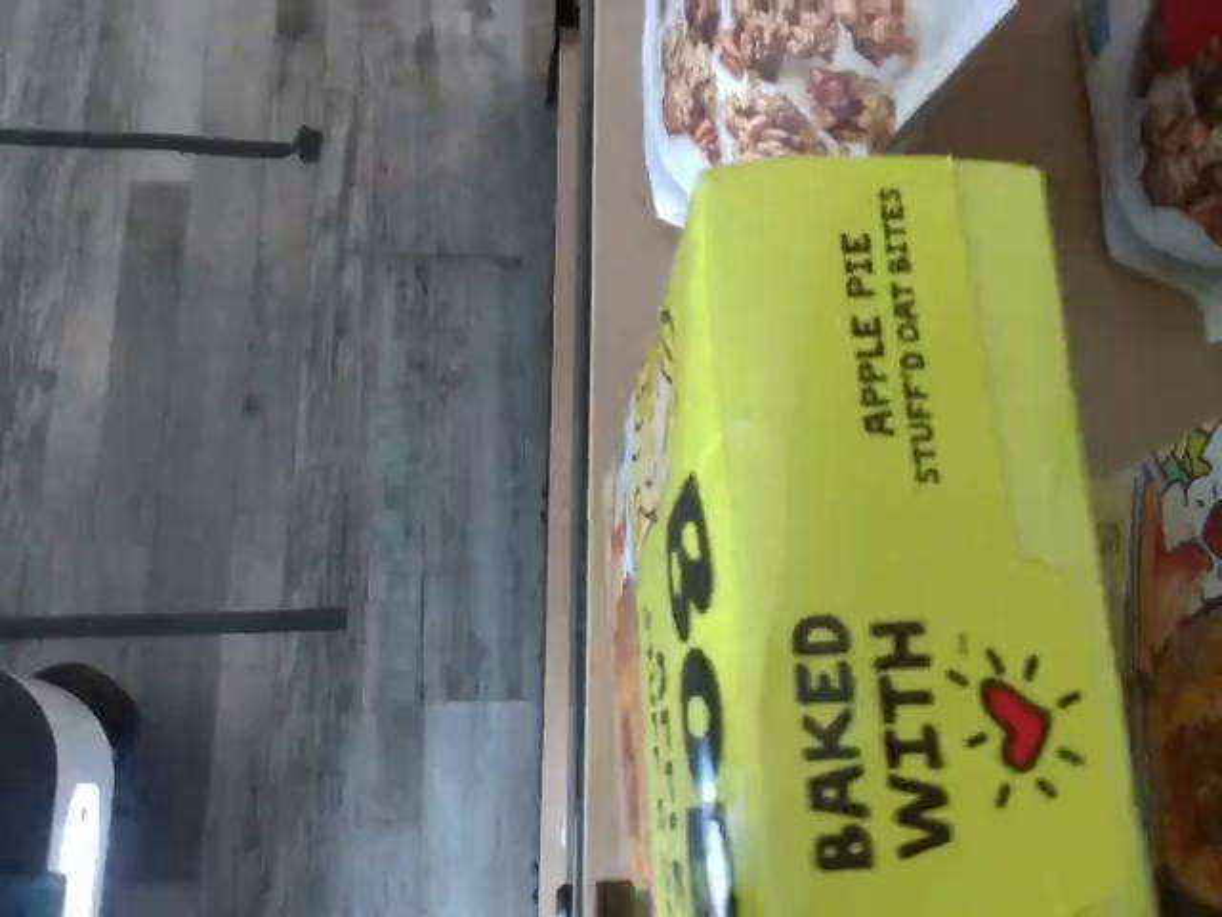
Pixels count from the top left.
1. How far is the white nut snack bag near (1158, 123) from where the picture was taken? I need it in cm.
Approx. 30.4 cm
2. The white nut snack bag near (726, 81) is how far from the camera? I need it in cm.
Approx. 26.5 cm
